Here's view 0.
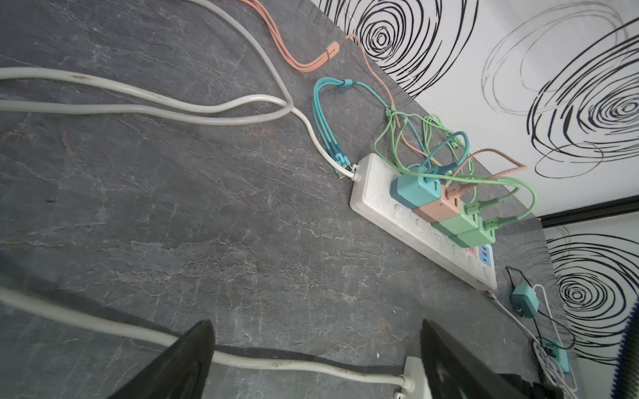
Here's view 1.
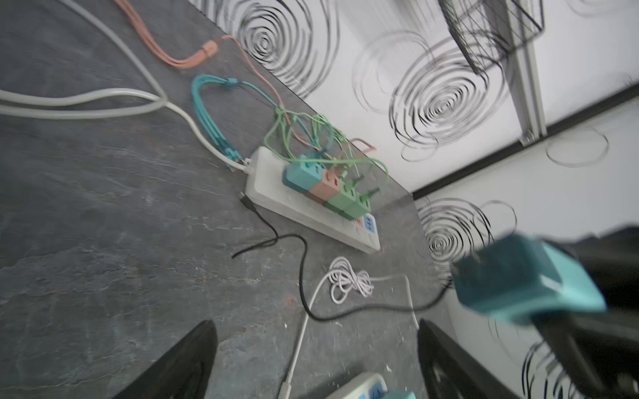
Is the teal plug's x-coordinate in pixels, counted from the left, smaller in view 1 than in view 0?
yes
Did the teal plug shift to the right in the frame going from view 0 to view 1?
no
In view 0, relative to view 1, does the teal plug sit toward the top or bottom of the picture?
bottom
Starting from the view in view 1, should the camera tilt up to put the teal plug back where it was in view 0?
yes
